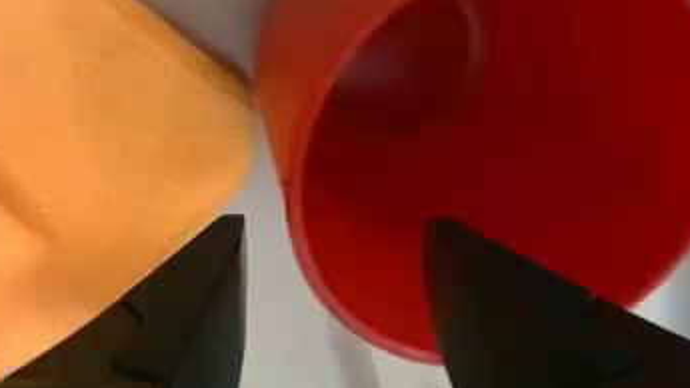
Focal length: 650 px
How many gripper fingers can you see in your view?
Two fingers
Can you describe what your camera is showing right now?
I see a close-up of a red, cup-like container lying open towards me on a pale surface, with an orange cloth-like item on the left and two dark gripper fingers at the bottom.
Need depth of the red mug at 513,107 from the camera. I need it in cm. Just the number.
18.5
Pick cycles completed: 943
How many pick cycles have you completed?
I have completed 943 pick cycles.
